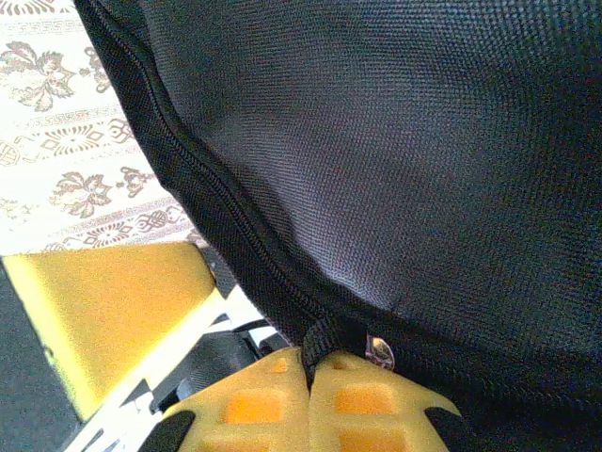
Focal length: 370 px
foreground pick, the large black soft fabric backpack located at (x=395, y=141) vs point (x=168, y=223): large black soft fabric backpack located at (x=395, y=141)
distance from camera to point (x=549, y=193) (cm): 7.7
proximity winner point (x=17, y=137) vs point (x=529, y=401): point (x=529, y=401)
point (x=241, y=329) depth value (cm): 30.3
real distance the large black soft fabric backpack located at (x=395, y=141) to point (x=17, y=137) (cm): 43.9
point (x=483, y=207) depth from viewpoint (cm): 8.5
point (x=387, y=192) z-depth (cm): 9.5
